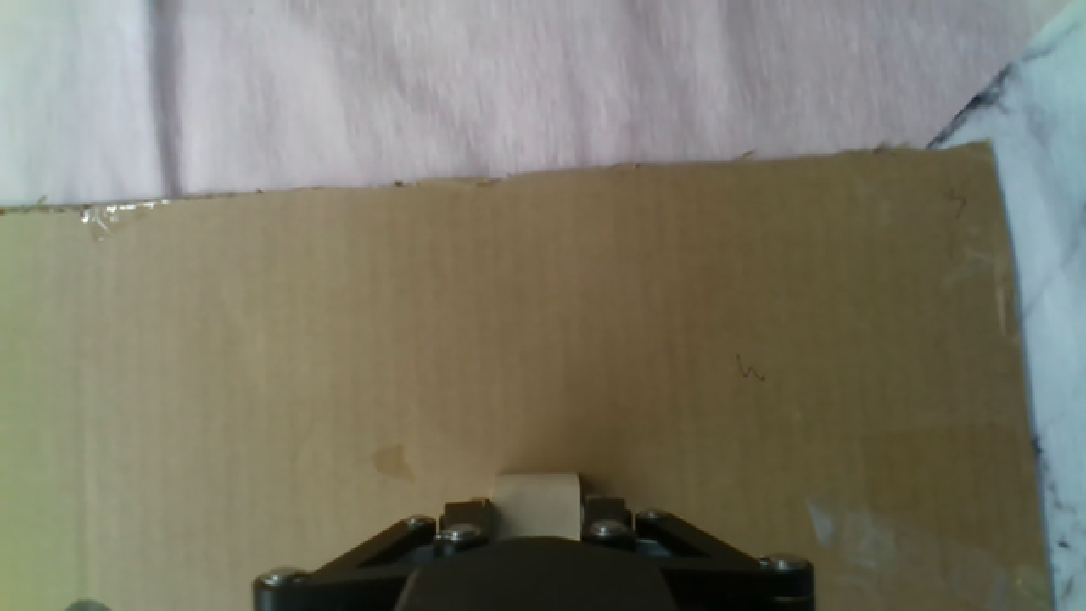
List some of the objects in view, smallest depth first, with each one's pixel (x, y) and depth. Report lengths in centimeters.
brown cardboard sheet: [817, 358], 29.1 cm
white cloth: [100, 99], 30.0 cm

